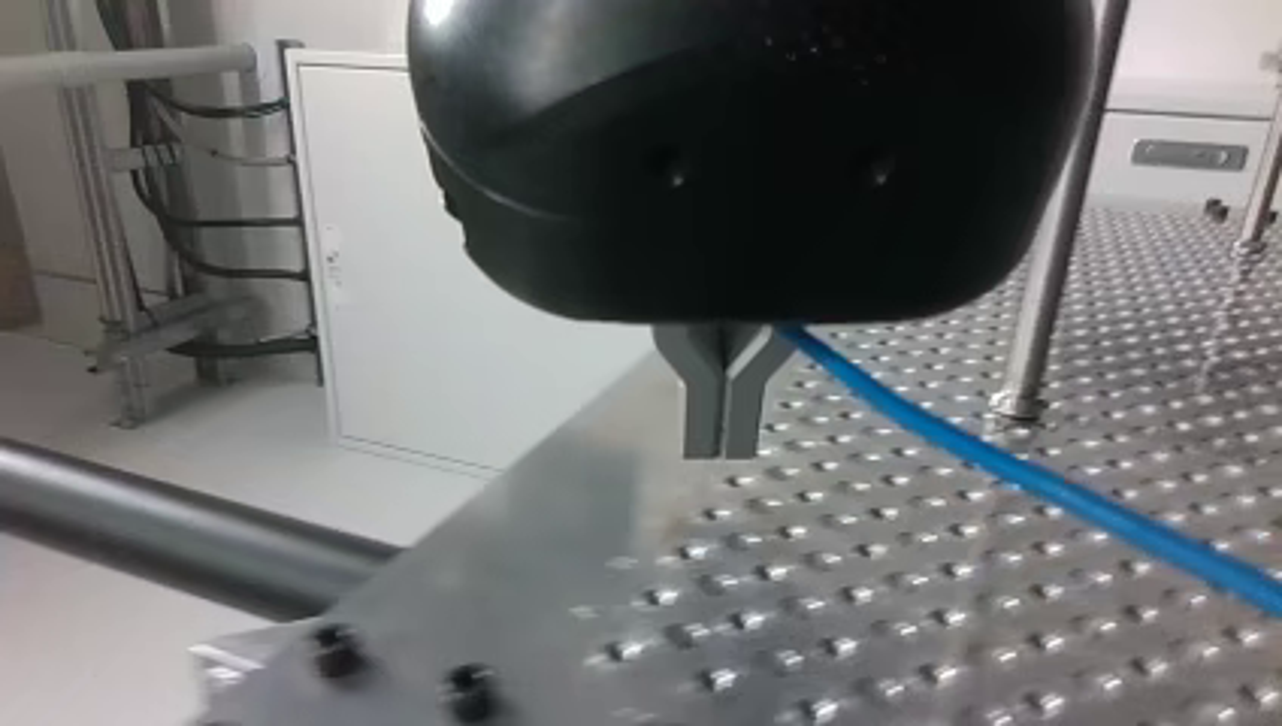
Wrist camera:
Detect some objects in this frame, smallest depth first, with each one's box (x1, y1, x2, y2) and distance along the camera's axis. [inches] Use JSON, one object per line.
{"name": "black bolt", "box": [311, 626, 366, 681], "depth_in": 7.0}
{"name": "dark metal pipe", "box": [0, 439, 399, 620], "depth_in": 10.5}
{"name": "metal post", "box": [992, 0, 1131, 420], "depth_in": 11.9}
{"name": "white cabinet", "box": [1092, 79, 1273, 209], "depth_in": 40.9}
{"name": "white cabinet", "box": [290, 51, 650, 475], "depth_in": 63.0}
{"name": "metal post", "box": [45, 0, 151, 427], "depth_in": 68.1}
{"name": "metal frame", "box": [0, 0, 257, 430], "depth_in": 69.7}
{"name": "black cable", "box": [136, 188, 302, 230], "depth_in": 71.0}
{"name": "black cable", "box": [169, 336, 317, 360], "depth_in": 76.6}
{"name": "metal post", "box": [124, 0, 257, 387], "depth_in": 78.6}

